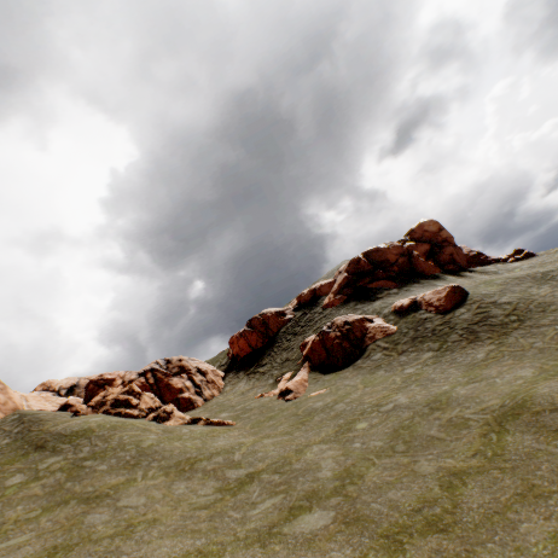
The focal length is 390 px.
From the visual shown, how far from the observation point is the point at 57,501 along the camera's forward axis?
13.3 meters

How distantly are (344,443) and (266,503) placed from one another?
4537 millimetres

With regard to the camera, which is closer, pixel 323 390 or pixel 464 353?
pixel 464 353

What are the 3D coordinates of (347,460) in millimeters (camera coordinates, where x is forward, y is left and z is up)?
(13635, -2492, -6742)

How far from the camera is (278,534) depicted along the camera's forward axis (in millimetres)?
10058

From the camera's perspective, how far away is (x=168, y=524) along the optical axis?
11.2 metres

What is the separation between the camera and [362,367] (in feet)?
81.9

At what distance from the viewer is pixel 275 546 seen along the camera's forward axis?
9508 mm

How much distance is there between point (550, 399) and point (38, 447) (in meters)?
22.7

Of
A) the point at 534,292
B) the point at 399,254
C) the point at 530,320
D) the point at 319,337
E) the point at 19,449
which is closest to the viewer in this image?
the point at 19,449

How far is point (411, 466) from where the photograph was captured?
39.8 ft

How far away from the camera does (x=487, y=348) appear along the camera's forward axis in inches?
812

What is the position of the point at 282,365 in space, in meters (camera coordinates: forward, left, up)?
(33.71, -0.22, -7.89)

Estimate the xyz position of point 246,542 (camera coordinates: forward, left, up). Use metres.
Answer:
(9.80, 0.88, -7.28)

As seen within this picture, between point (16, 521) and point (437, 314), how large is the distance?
25.0 meters

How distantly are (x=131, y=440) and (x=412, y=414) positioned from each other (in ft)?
44.1

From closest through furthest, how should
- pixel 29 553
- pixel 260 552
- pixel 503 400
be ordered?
pixel 260 552, pixel 29 553, pixel 503 400

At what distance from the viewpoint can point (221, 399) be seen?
1266 inches

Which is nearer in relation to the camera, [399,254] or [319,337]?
[319,337]

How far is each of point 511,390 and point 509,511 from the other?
684 centimetres

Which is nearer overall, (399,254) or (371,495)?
(371,495)

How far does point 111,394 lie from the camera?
26.6 metres

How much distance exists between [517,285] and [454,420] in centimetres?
1617
